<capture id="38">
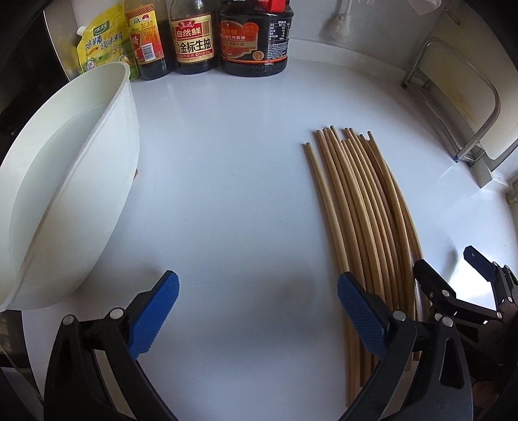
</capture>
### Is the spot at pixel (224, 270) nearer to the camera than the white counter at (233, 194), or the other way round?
The spot at pixel (224, 270).

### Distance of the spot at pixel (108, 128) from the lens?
About 8.5cm.

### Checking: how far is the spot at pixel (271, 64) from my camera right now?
About 21.1cm.

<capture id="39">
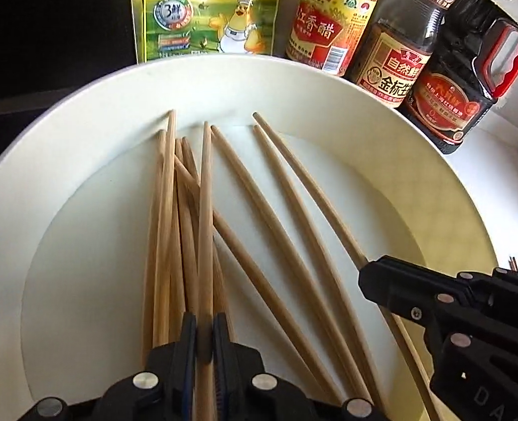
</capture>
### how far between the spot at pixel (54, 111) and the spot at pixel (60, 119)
About 0.6cm.

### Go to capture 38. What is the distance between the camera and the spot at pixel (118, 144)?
About 10.3cm.

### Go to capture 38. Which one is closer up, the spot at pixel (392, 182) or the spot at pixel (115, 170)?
The spot at pixel (115, 170).

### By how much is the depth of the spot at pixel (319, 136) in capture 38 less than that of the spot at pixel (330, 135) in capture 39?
3.7cm.

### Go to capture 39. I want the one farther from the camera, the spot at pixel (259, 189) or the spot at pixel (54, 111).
The spot at pixel (259, 189).

